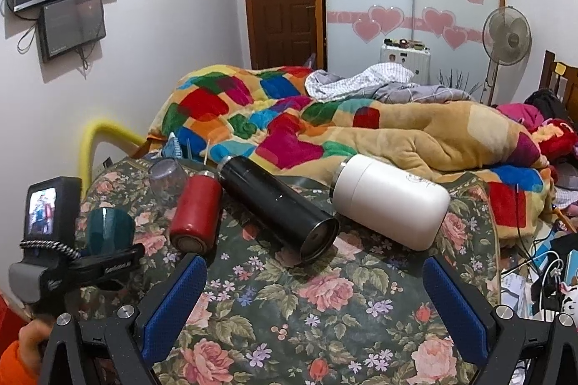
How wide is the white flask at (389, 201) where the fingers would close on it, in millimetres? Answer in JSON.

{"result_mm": 81}

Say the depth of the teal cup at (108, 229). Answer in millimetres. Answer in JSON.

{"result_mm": 229}

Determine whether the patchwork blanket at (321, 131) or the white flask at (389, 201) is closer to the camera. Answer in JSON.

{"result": "white flask"}

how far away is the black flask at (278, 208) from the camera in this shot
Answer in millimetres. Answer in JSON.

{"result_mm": 296}

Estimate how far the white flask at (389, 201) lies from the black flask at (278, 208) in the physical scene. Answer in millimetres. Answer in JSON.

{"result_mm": 126}

